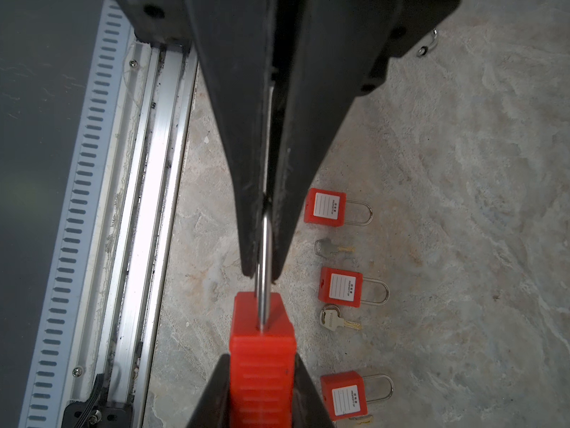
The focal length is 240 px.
| more remote of the key @ (331, 321) and the shackle @ (263, 259) | the key |
| point (470, 138) z-depth | 0.384 metres |
| estimated 3D distance, the shackle @ (263, 259) to the key @ (331, 321) | 0.260 metres |
| point (471, 196)-point (352, 336) closer to camera | point (352, 336) |
| point (194, 74) observed depth | 0.318 metres |
| depth reading for point (497, 227) | 0.372 metres |
| point (72, 389) z distance from camera | 0.232 metres |
